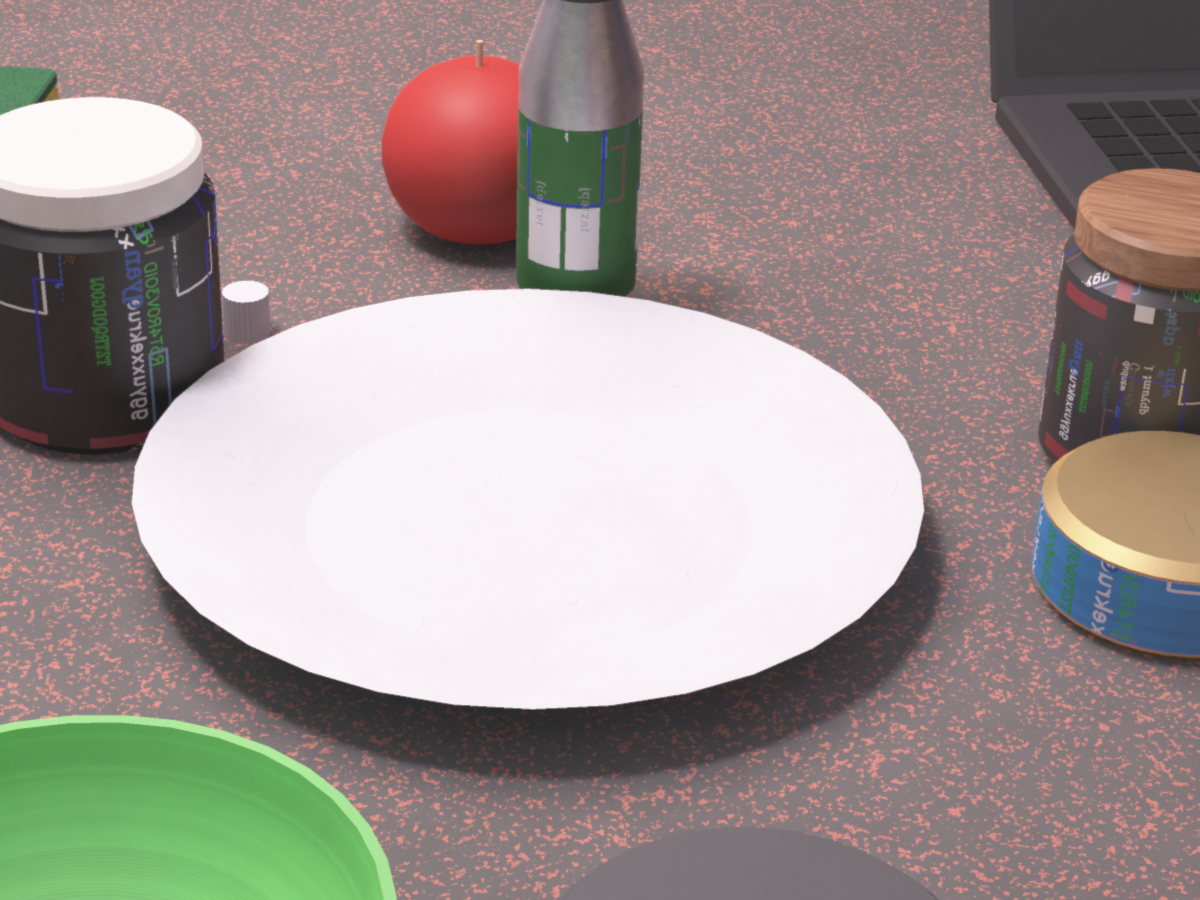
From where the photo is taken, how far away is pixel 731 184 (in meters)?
1.027

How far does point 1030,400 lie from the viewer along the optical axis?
0.880m

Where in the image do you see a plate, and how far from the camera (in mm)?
[527, 498], 807 mm

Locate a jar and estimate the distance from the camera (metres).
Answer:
(103, 271), 0.789 metres

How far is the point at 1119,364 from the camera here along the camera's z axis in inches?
31.30

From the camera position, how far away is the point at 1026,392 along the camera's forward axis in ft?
2.902

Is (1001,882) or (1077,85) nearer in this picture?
(1001,882)

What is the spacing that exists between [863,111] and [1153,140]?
12.9 cm

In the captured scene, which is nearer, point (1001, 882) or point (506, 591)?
point (1001, 882)

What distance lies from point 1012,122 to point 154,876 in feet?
1.909

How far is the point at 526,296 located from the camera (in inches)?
34.96

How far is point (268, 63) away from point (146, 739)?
556 mm

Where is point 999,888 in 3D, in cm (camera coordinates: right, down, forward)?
(10.6, 11.6, 65.6)

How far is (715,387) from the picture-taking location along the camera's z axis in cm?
85.5

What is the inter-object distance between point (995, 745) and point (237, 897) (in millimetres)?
224

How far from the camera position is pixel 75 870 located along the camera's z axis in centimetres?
62.8

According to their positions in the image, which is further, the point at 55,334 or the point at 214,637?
the point at 55,334

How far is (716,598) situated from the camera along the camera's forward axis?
2.495 ft

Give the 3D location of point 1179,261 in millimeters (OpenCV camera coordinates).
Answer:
(181, -59, 773)
